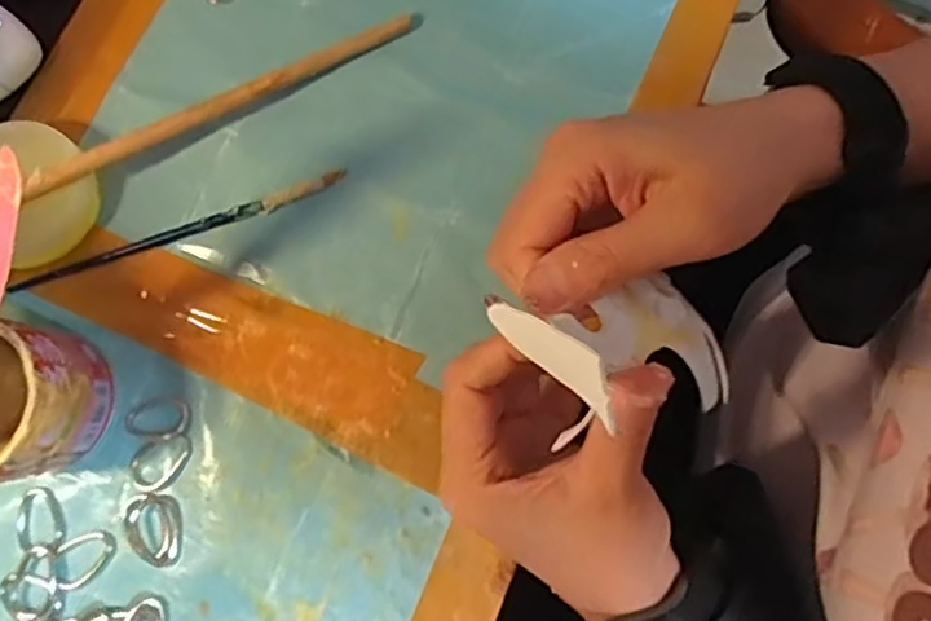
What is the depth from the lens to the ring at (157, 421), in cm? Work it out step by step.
Edge pixels: (123, 423), (191, 414)
Real size across the view ≈ 3.1 cm
Size in the image = √((191 - 123)² + (423 - 414)²) = 69 px
Focal length ≈ 760 px
Distance from the camera = focal length · real size / size in the image = 760 · 3.1 / 69 = 34.1 cm
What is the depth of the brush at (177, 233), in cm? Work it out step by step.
Edge pixels: (15, 291), (346, 176)
Real size across the view ≈ 17.1 cm
Size in the image = √((346 - 15)² + (291 - 176)²) = 350 px
Distance from the camera = focal length · real size / size in the image = 760 · 17.1 / 350 = 37.1 cm
